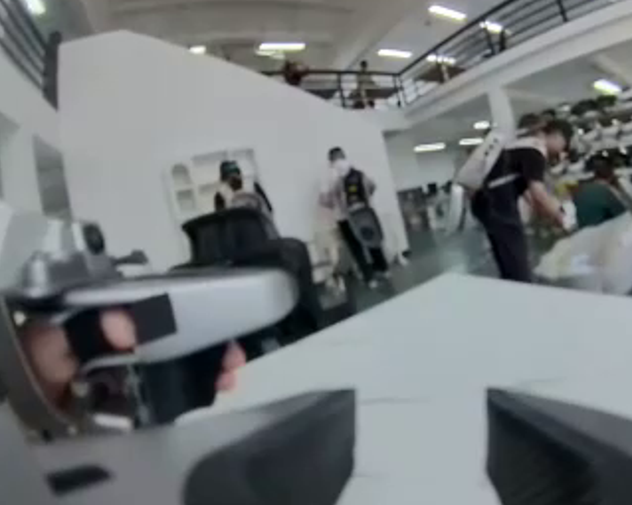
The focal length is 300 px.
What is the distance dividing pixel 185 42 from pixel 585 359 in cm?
818.1

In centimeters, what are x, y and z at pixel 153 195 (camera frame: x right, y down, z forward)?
(-170.6, -57.3, 310.7)

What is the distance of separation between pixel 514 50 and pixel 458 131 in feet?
9.57

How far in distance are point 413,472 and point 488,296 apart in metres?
0.44

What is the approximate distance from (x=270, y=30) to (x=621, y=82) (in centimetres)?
745.0

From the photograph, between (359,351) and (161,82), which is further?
(161,82)

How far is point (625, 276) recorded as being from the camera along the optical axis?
46.40 inches

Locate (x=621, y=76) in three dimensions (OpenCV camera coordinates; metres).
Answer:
(4.634, -2.978, 2.687)

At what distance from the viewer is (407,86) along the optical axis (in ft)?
18.72

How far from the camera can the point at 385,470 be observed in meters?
0.27

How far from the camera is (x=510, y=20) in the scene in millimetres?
3509

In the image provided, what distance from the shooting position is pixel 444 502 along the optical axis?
0.668 feet

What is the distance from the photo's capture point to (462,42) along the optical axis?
14.209ft

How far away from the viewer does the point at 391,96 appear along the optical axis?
5.71 meters

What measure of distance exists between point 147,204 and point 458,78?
15.566ft

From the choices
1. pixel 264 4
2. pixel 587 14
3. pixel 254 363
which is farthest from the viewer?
pixel 264 4

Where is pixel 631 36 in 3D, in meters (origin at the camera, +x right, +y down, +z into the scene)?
(3.202, -2.486, 1.596)

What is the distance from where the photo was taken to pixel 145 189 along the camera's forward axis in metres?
3.08

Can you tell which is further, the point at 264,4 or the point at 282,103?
the point at 264,4

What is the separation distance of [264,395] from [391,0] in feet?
23.40

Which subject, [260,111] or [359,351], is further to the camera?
[260,111]

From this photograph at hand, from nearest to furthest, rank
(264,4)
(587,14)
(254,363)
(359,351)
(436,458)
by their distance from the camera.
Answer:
(436,458) → (359,351) → (254,363) → (587,14) → (264,4)

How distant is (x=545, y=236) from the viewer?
3.03 meters
